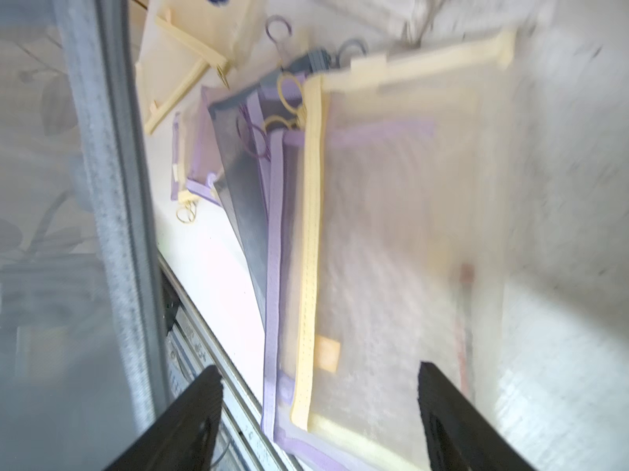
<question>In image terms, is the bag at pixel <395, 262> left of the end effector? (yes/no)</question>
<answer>no</answer>
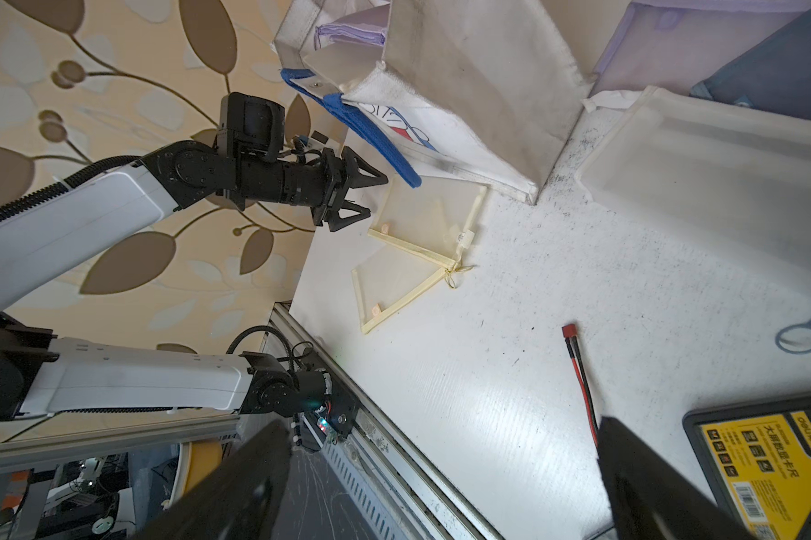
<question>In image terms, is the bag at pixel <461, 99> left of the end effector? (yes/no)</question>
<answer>no</answer>
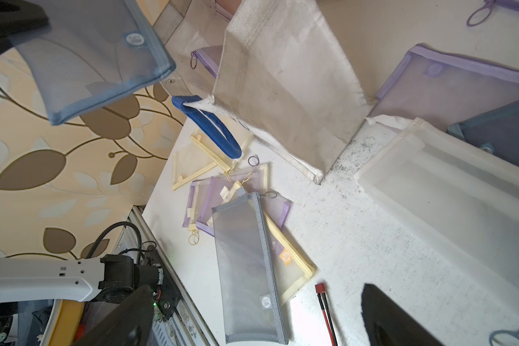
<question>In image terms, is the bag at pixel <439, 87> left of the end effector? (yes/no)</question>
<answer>no</answer>
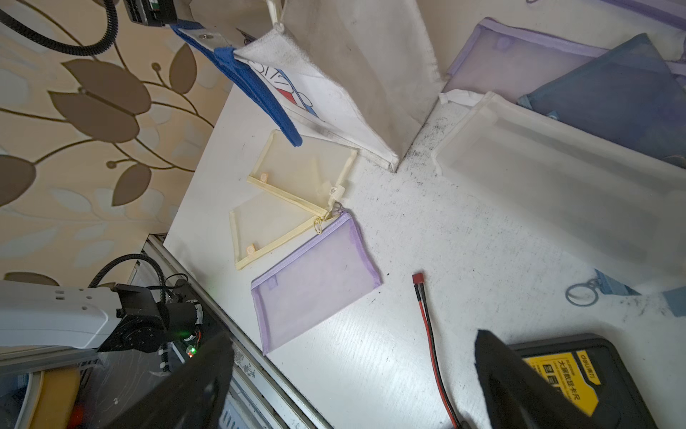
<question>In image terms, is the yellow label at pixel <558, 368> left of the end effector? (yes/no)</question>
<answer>no</answer>
